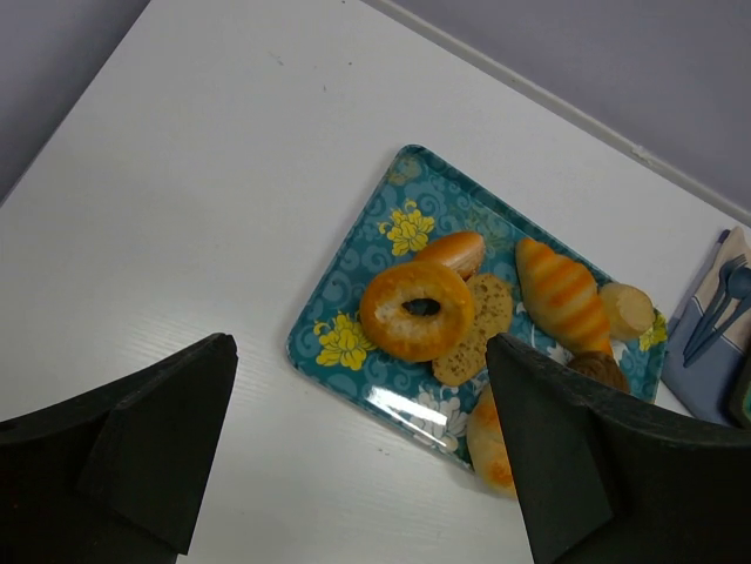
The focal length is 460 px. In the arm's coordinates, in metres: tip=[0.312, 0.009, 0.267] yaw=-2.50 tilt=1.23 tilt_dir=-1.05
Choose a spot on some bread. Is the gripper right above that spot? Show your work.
Bread: at (460, 364)
Going straight down, the gripper lands at: (271, 402)
Gap right in the image ~ 0.163 m
Gap up in the image ~ 0.034 m
Image right, in the arm's axes = (cos(yaw), sin(yaw)) = (cos(-2.50), sin(-2.50)) = (-0.801, -0.598)
Image up, in the arm's axes = (-sin(yaw), cos(yaw)) = (0.598, -0.801)
Move = gap right * image right + gap up * image up = 0.163 * (-0.801, -0.598) + 0.034 * (0.598, -0.801) = (-0.110, -0.125) m
Target = tip + move = (0.312, 0.009) + (-0.110, -0.125) = (0.202, -0.116) m
Distance to move = sqrt((-0.110)**2 + (-0.125)**2) = 0.167 m
Lined up (within 0.02 m)? 0.167 >= 0.02, so no
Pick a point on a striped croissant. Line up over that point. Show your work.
Striped croissant: at (565, 306)
Going straight down, the gripper lands at: (271, 402)
Gap right in the image ~ 0.271 m
Gap up in the image ~ 0.094 m
Image right, in the arm's axes = (cos(yaw), sin(yaw)) = (cos(-2.50), sin(-2.50)) = (-0.801, -0.598)
Image up, in the arm's axes = (-sin(yaw), cos(yaw)) = (0.598, -0.801)
Move = gap right * image right + gap up * image up = 0.271 * (-0.801, -0.598) + 0.094 * (0.598, -0.801) = (-0.161, -0.237) m
Target = tip + move = (0.312, 0.009) + (-0.161, -0.237) = (0.151, -0.228) m
Distance to move = sqrt((-0.161)**2 + (-0.237)**2) = 0.287 m
Lined up already (within 0.02 m)? 0.287 >= 0.02, so no
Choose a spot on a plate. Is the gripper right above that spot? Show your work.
Plate: at (424, 200)
Going straight down, the gripper lands at: (271, 402)
Gap right in the image ~ 0.141 m
Gap up in the image ~ 0.205 m
Image right, in the arm's axes = (cos(yaw), sin(yaw)) = (cos(-2.50), sin(-2.50)) = (-0.801, -0.598)
Image up, in the arm's axes = (-sin(yaw), cos(yaw)) = (0.598, -0.801)
Move = gap right * image right + gap up * image up = 0.141 * (-0.801, -0.598) + 0.205 * (0.598, -0.801) = (0.010, -0.249) m
Target = tip + move = (0.312, 0.009) + (0.010, -0.249) = (0.322, -0.240) m
Distance to move = sqrt(0.010**2 + (-0.249)**2) = 0.249 m
Lined up (within 0.02 m)? 0.249 >= 0.02, so no
